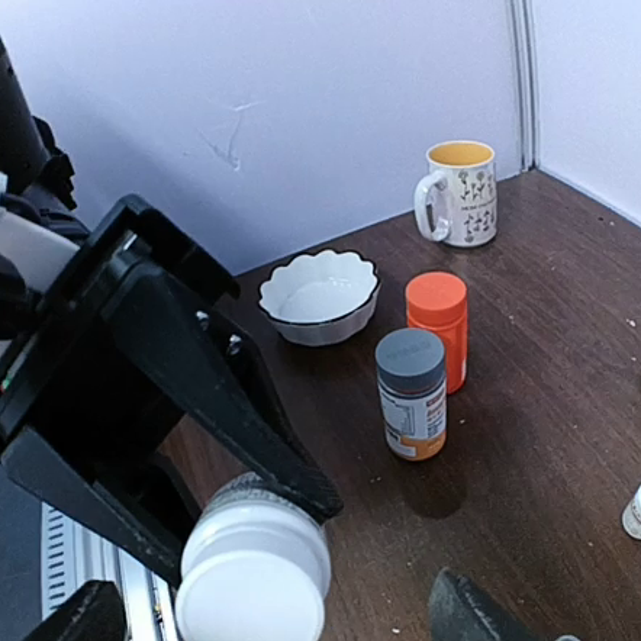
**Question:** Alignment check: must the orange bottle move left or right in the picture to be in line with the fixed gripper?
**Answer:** Left.

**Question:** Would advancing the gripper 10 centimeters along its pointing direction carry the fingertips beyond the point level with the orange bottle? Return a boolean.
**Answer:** False

